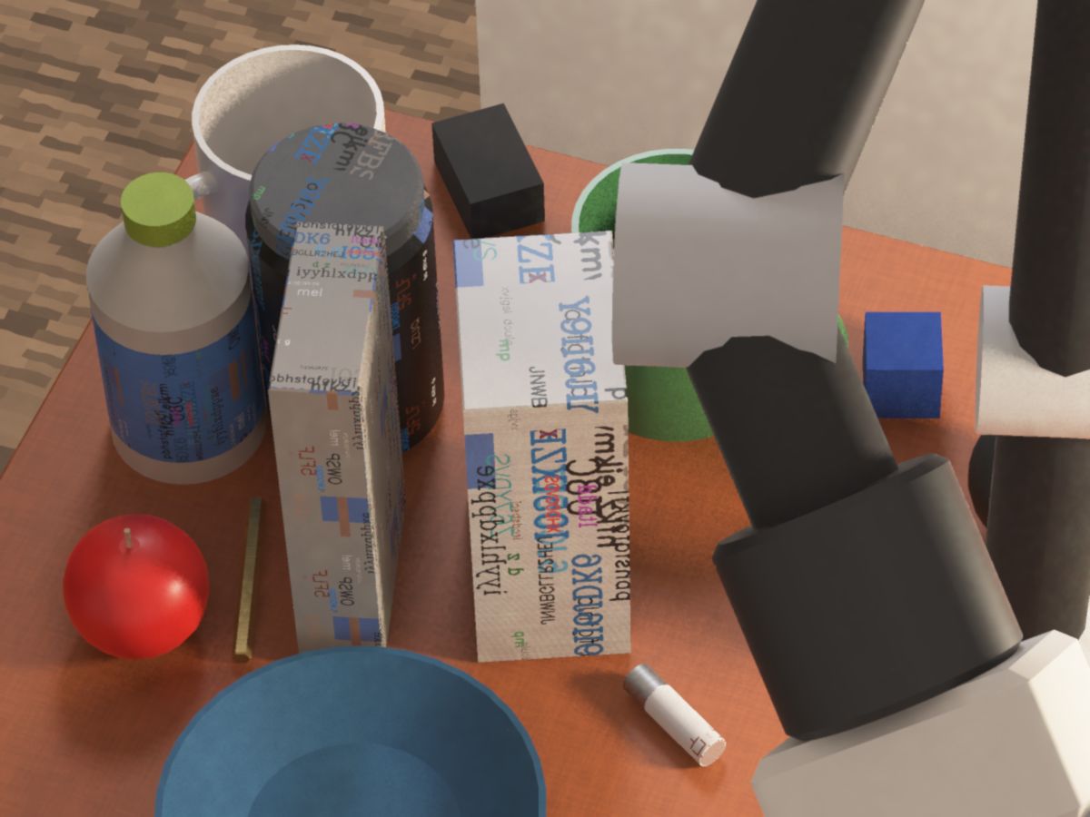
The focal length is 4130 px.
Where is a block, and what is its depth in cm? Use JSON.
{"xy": [488, 172], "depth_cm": 187.2}
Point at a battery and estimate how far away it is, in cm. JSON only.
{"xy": [674, 714], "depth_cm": 169.3}
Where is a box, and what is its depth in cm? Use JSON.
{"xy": [338, 436], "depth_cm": 161.0}
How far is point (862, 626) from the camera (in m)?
1.123
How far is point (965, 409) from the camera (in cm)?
181.0
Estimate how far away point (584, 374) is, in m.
1.611
